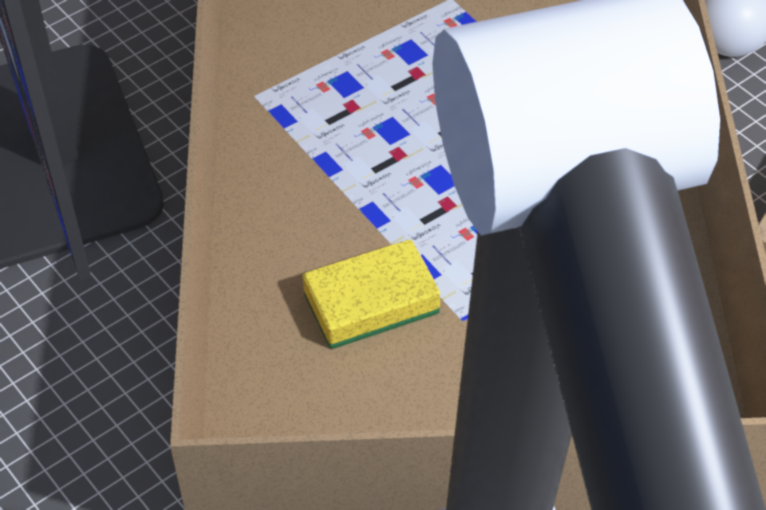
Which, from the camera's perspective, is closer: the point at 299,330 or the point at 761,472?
the point at 761,472

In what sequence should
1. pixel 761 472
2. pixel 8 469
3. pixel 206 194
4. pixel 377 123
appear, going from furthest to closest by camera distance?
pixel 377 123 → pixel 206 194 → pixel 8 469 → pixel 761 472

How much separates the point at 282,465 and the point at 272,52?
0.486 m

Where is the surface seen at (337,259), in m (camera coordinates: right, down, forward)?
(-0.036, 0.003, 1.240)

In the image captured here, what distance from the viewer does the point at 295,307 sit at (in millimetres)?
1211

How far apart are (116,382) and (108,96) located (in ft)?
0.954

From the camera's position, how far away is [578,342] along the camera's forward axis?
0.532 m

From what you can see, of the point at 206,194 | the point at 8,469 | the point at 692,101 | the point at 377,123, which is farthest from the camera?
the point at 377,123

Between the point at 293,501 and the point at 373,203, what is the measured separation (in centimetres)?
30.7

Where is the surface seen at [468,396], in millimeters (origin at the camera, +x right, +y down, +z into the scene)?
(39, 65, 725)

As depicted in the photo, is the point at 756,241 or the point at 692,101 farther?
the point at 756,241

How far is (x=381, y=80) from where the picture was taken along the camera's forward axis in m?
1.364

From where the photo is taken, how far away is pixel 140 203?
1272mm

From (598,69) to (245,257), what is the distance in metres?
0.736

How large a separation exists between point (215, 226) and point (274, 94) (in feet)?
0.502

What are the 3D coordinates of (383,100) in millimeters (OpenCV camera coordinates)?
(0, -131, 1349)

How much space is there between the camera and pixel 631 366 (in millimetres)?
522

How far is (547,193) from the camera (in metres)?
0.539

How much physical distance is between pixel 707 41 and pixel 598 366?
746 mm

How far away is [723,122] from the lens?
117.8 cm

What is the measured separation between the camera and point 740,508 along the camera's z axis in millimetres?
517

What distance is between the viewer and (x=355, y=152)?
1.312 m
